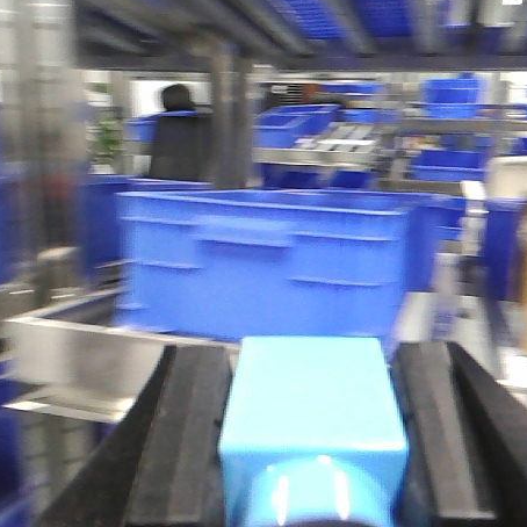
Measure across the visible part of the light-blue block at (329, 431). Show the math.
Real size ≈ 2.9 cm
Endpoints: (221, 431), (404, 431)
Size in pixels = 404 - 221 = 183 px
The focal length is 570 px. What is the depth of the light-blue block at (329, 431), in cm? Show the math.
Distance from the camera = focal length × real size / size in pixels = 570 × 2.9 / 183 = 9.0 cm
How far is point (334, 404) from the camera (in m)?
0.096
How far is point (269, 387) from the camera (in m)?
0.100
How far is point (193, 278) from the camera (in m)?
0.663
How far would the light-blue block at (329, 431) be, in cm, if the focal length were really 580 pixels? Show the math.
Distance from the camera = focal length × real size / size in pixels = 580 × 2.9 / 183 = 9.2 cm
